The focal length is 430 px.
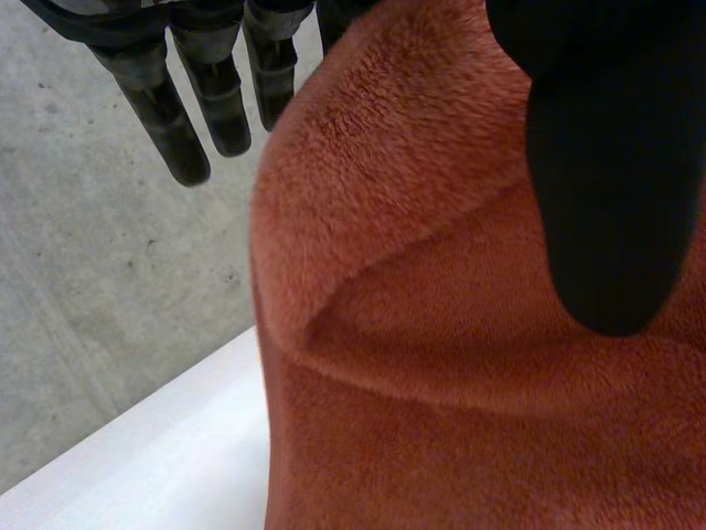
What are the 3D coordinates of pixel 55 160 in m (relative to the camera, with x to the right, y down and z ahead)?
(-0.347, -0.126, 0.500)

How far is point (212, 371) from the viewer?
1.614 ft

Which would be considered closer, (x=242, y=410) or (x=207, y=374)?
(x=242, y=410)

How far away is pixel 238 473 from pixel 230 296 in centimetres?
39.9

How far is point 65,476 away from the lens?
380 mm

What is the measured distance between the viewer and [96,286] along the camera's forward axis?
508 millimetres

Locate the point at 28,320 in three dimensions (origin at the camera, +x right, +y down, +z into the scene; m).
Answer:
(-0.349, 0.056, 0.459)

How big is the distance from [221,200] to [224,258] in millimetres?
87

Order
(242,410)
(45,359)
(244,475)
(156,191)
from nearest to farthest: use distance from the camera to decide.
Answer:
(244,475)
(242,410)
(45,359)
(156,191)

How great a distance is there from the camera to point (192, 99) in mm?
623

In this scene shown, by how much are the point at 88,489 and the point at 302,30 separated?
774 millimetres

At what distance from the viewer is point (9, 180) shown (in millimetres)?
468

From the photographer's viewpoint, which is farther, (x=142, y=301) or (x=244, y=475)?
(x=142, y=301)

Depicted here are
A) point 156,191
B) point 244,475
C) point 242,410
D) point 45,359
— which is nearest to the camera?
point 244,475

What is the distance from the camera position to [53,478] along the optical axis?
1.278 feet

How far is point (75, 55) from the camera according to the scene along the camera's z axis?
1.743 ft

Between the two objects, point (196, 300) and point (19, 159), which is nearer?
point (19, 159)

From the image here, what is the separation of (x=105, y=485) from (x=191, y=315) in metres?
0.282

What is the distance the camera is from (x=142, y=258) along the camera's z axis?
548 millimetres

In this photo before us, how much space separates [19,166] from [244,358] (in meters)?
0.328

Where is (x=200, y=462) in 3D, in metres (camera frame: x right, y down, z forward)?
(-0.101, 0.126, 0.281)

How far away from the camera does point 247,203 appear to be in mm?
665

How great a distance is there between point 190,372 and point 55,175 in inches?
11.03
